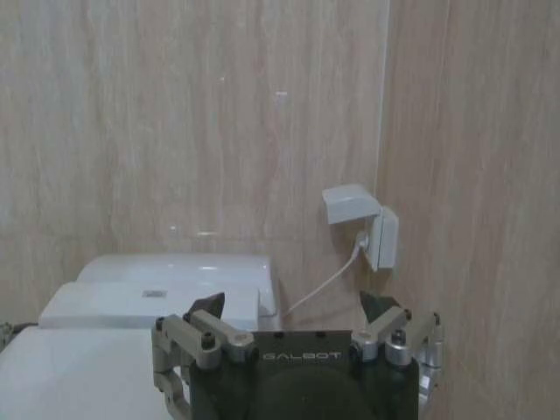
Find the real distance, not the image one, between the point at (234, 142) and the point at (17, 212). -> Approx. 59.0 cm.
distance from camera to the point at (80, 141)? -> Approx. 71.2 cm.
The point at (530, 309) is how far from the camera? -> Approx. 30.6 cm.
